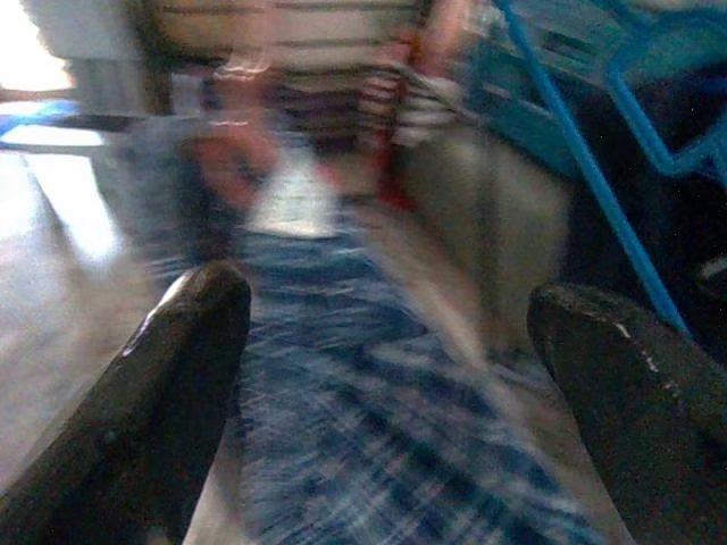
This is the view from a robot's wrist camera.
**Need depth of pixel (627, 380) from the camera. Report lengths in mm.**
71 mm

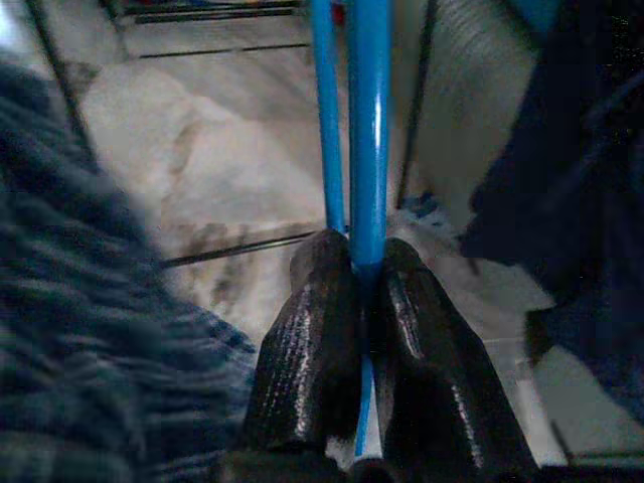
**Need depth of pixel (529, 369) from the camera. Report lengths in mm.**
828 mm

